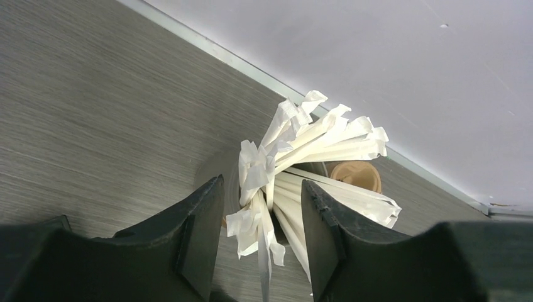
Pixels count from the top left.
Distance of the white sticks near (314, 144) from the gripper fingertips? 8.7 centimeters
